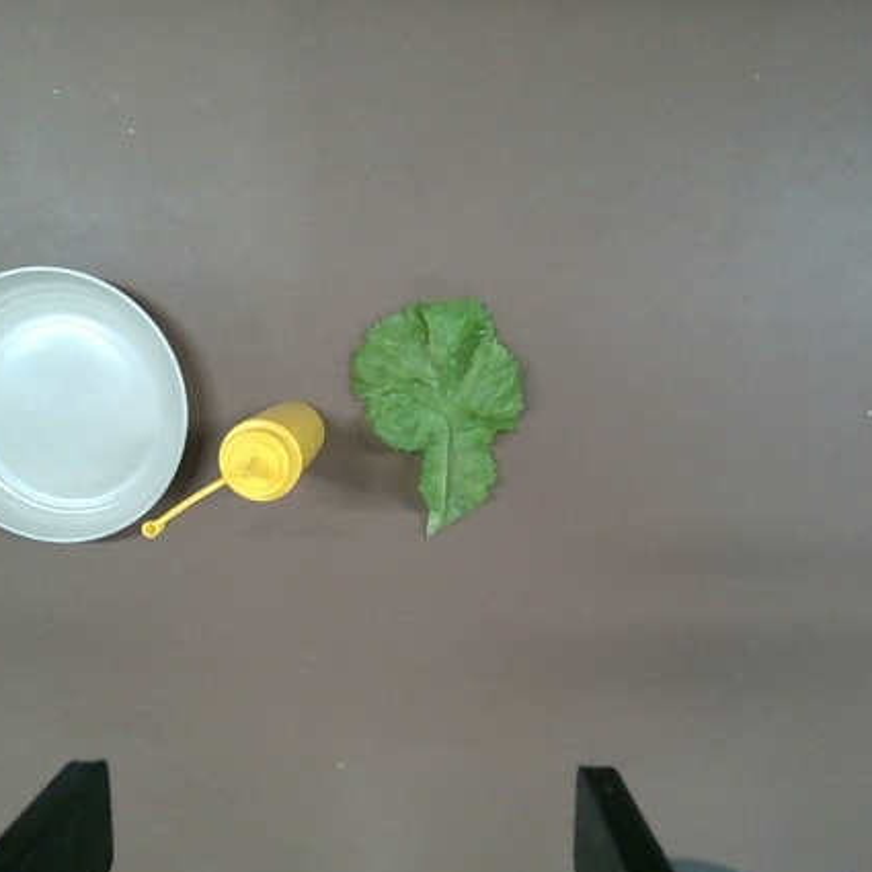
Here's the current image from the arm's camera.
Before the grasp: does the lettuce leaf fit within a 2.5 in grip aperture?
no
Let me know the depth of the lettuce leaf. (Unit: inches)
about 22.2 in
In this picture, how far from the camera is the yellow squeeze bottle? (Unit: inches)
about 17.3 in
